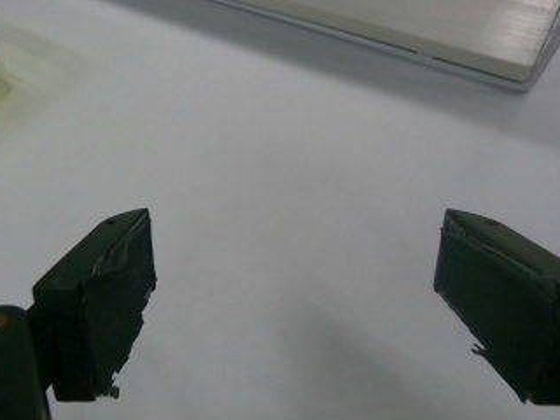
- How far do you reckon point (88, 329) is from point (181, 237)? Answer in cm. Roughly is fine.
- 11cm
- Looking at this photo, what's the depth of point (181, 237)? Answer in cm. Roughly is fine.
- 17cm
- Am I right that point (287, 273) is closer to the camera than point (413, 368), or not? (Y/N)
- N
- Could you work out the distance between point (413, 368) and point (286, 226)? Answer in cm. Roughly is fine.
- 8cm
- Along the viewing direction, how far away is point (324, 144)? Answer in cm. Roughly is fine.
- 20cm
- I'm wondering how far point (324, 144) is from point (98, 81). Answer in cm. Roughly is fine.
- 15cm
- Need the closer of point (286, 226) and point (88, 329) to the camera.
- Point (88, 329)
